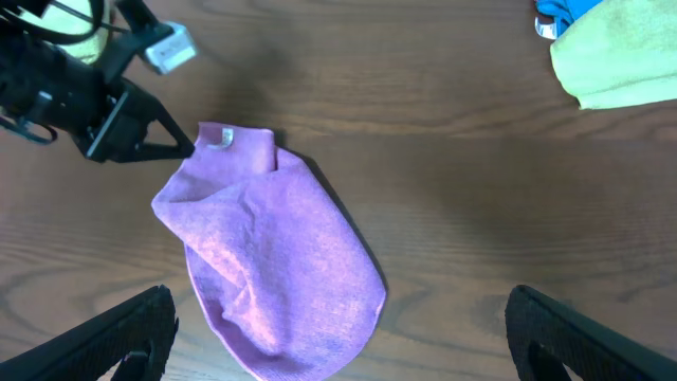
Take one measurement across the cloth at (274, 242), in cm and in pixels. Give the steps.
True span ≈ 16.7 cm
Opposite edges: (198, 297), (332, 202)
Span in the image = sqrt((332 - 198)^2 + (297 - 202)^2) = 164 px
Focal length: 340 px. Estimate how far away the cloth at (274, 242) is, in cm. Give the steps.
Distance from the camera = focal length * true span / span in the image = 340 * 16.7 / 164 = 34.6 cm
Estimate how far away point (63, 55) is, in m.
0.249
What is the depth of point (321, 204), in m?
0.365
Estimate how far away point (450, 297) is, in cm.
34.1
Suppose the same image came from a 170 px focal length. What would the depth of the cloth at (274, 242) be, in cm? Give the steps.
Distance from the camera = focal length * true span / span in the image = 170 * 16.7 / 164 = 17.3 cm
